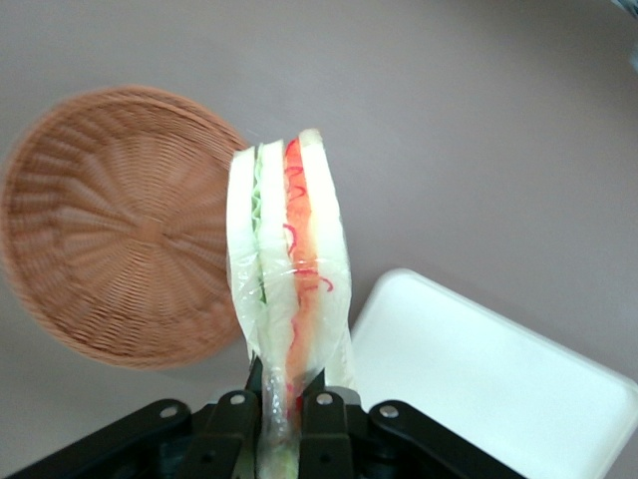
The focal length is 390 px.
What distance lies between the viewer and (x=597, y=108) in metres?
0.442

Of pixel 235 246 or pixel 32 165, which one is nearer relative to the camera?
pixel 235 246

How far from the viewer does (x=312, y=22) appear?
423 mm

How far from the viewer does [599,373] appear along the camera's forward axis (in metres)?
0.483

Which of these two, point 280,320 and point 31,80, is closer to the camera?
point 280,320

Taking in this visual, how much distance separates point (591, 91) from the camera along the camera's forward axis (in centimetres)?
44.0

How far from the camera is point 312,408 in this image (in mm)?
112

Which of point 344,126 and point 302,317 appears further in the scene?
point 344,126

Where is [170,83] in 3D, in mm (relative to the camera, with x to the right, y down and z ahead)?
(-167, -179, 427)

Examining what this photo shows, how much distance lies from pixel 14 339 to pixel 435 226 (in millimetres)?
518

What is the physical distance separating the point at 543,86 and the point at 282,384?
0.462m

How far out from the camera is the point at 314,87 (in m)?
0.432

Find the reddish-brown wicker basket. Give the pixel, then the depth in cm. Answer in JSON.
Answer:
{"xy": [110, 230], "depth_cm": 43.5}

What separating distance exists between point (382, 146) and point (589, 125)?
0.795ft

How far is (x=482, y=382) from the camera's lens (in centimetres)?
48.1

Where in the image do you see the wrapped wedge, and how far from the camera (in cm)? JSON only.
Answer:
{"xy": [287, 265], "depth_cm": 15.3}

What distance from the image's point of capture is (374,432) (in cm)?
10.6

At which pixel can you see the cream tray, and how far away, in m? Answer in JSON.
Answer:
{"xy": [478, 374], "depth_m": 0.479}

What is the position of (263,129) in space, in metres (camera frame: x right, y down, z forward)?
(-0.066, -0.130, 0.436)

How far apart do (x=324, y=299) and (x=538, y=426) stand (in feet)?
1.590
